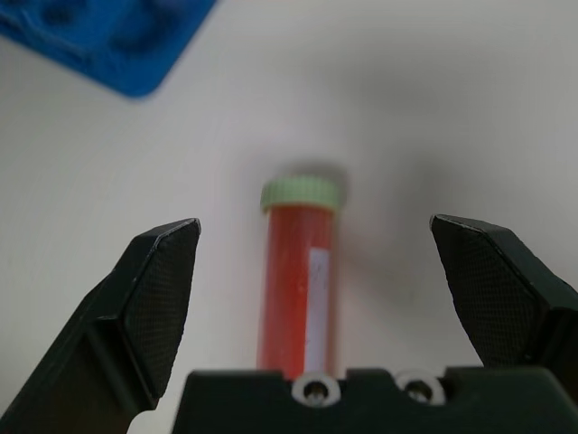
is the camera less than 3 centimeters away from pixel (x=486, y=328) nope
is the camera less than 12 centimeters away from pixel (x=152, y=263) yep
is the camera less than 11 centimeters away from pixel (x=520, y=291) yep
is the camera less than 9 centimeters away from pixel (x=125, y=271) yep
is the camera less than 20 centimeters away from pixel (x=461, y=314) yep
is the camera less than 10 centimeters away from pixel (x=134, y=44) nope
